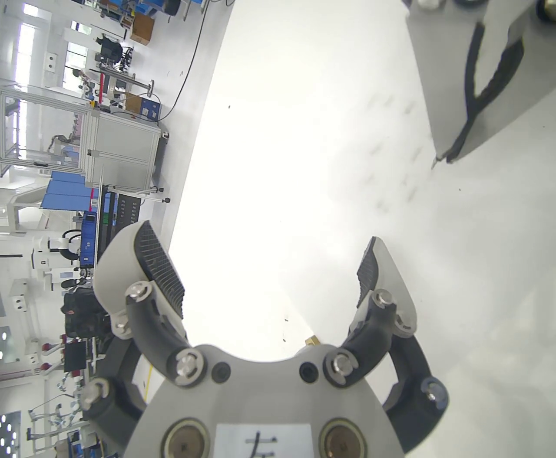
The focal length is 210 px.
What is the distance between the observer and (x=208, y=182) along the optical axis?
35.3 centimetres

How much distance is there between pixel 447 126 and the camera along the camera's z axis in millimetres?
129

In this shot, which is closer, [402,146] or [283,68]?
[402,146]

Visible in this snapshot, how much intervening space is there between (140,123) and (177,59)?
3.172 feet

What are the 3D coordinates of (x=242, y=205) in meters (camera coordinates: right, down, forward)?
(-0.038, -0.033, 0.287)

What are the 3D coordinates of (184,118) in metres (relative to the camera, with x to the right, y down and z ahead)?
(-0.944, -1.237, 2.254)

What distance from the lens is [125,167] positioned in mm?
2521

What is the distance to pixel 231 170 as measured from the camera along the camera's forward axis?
307 millimetres

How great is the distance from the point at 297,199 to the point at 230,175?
135 mm

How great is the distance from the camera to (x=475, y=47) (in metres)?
0.114

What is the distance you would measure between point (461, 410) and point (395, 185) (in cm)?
16.2

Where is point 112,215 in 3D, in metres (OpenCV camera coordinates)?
(-1.856, -0.168, 2.380)

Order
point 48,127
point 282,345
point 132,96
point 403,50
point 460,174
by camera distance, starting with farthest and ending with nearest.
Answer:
point 132,96 → point 48,127 → point 282,345 → point 403,50 → point 460,174

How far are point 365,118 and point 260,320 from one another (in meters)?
0.243

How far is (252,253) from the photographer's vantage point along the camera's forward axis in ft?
0.890

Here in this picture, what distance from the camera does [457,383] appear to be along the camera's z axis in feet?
0.411

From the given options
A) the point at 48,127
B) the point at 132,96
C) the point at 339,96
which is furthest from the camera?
the point at 132,96

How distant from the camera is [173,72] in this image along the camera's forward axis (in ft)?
8.438

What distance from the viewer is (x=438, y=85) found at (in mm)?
131

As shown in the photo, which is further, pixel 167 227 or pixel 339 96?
pixel 167 227

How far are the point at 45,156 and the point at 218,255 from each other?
9.932 feet

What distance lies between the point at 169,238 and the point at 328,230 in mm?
2635

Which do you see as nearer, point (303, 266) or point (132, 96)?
point (303, 266)
